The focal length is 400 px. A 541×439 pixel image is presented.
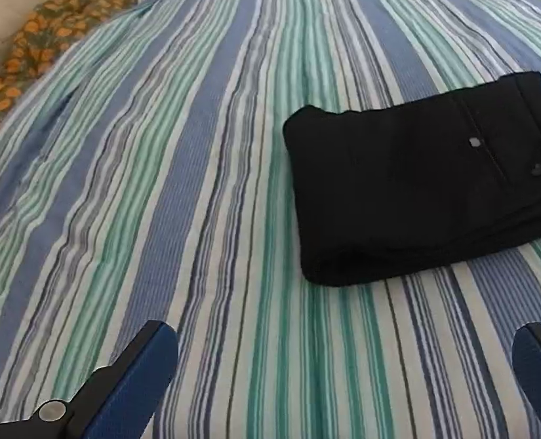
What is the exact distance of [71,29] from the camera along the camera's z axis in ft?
3.62

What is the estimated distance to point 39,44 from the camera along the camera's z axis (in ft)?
3.37

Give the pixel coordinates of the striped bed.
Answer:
[230,195]

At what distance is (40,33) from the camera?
1046 mm

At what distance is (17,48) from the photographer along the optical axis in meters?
1.00

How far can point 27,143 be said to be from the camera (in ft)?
2.41

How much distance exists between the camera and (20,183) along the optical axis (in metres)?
0.67

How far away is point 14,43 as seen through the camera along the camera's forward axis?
996 millimetres
